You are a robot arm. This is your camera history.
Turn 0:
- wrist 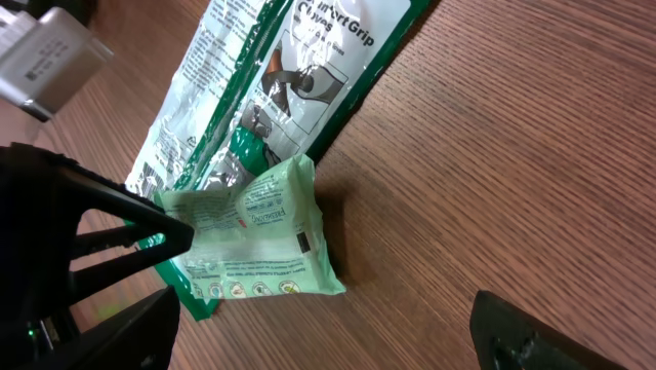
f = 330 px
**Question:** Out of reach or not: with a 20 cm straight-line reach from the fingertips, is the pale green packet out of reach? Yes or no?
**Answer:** no

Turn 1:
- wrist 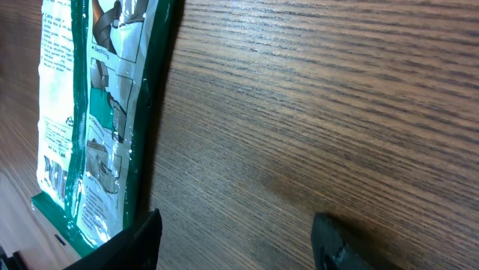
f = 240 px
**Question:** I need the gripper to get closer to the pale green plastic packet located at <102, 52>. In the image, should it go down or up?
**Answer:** up

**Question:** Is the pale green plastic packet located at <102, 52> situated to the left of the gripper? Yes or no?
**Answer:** yes

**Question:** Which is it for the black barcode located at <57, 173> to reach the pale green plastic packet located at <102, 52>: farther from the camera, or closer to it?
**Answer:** closer

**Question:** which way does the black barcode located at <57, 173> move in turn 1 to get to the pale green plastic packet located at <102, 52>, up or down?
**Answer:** up

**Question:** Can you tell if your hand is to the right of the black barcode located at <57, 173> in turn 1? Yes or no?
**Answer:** yes

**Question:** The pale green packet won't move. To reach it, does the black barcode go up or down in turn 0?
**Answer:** down

